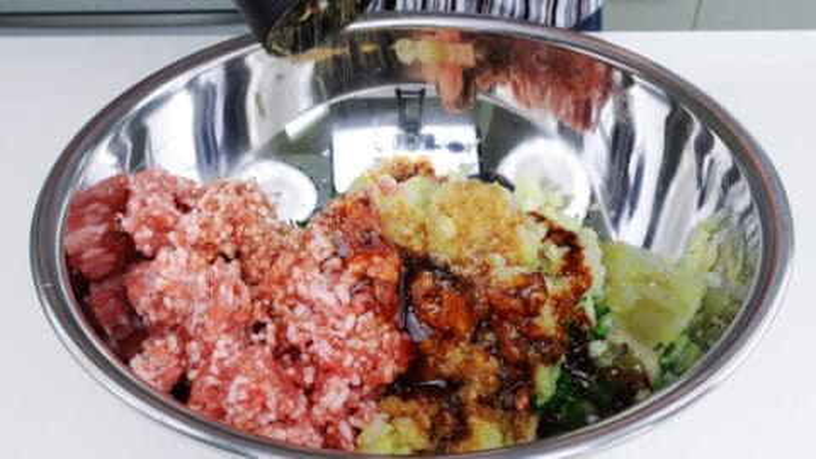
Can you tell how far the raw minced meat located at (247, 301) is from the camera? about 61.8 cm
Can you tell how far point (245, 147) is from the camera? about 69.1 cm
does point (177, 92) exceed 90 cm in distance from the camera no
How far from point (281, 175) is the raw minced meat located at (247, 301)? about 9.2 cm
Point (641, 327) is less than 90 cm from camera, true? yes
What's the distance from my viewpoint to point (281, 175)? about 69.2 cm
